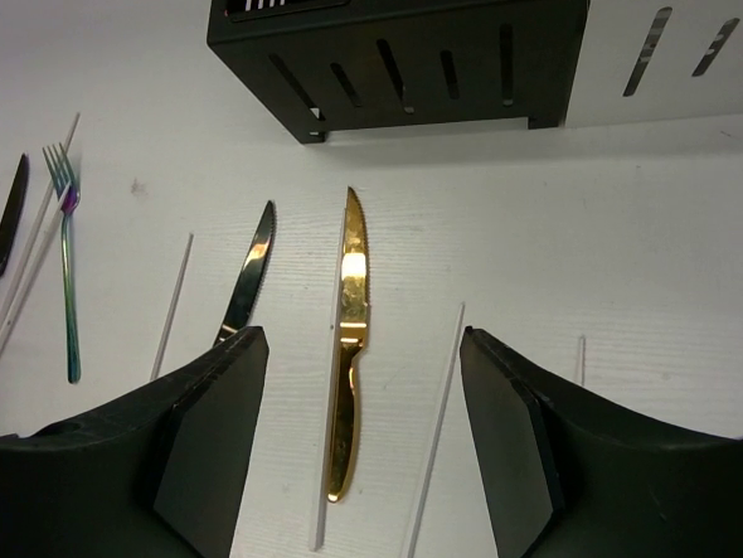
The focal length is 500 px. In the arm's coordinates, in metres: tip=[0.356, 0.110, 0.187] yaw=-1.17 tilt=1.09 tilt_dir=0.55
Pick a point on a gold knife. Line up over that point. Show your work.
Gold knife: at (344, 444)
Where the gripper would land: (444, 359)
Gap right in the image ≈ -0.069 m
Gap up in the image ≈ -0.055 m
Image right, in the arm's axes = (cos(yaw), sin(yaw)) = (cos(-1.17), sin(-1.17)) = (0.390, -0.921)
Image up, in the arm's axes = (-sin(yaw), cos(yaw)) = (0.921, 0.390)
Move = gap right × image right + gap up × image up = -0.069 × (0.390, -0.921) + (-0.055) × (0.921, 0.390) = (-0.078, 0.042) m
New position = tip + move = (0.356, 0.110) + (-0.078, 0.042) = (0.278, 0.152) m
Length of the move = √((-0.078)² + 0.042²) = 0.089 m
Lined up to begin with (within 0.02 m)? 0.089 ≥ 0.02, so no
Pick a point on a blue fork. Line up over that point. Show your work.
Blue fork: at (58, 164)
Where the gripper would land: (444, 359)
Gap right in the image ≈ -0.347 m
Gap up in the image ≈ 0.181 m
Image right, in the arm's axes = (cos(yaw), sin(yaw)) = (cos(-1.17), sin(-1.17)) = (0.390, -0.921)
Image up, in the arm's axes = (-sin(yaw), cos(yaw)) = (0.921, 0.390)
Move = gap right × image right + gap up × image up = -0.347 × (0.390, -0.921) + 0.181 × (0.921, 0.390) = (0.031, 0.390) m
New position = tip + move = (0.356, 0.110) + (0.031, 0.390) = (0.387, 0.500) m
Length of the move = √(0.031² + 0.390²) = 0.391 m
Lined up to begin with (within 0.02 m)? 0.391 ≥ 0.02, so no
